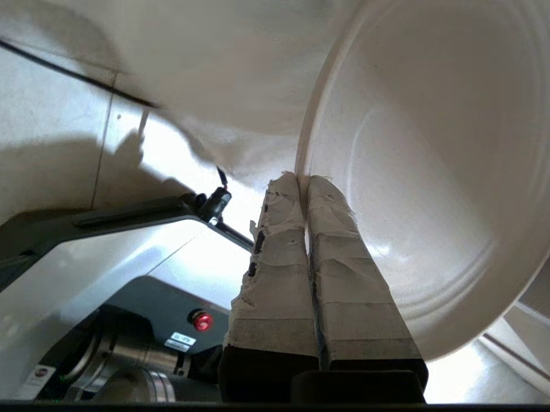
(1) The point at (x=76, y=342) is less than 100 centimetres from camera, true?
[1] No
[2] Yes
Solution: 2
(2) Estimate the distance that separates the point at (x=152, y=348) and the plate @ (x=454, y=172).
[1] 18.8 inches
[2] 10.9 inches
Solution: 1
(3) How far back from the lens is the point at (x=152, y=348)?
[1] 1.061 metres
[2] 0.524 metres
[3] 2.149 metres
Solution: 2
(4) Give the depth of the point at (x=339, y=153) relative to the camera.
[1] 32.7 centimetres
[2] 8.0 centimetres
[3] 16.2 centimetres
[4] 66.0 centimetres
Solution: 3
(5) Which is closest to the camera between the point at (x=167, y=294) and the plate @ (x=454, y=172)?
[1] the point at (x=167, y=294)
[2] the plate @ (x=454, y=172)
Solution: 2
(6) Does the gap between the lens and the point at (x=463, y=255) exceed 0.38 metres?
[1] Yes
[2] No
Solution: 2
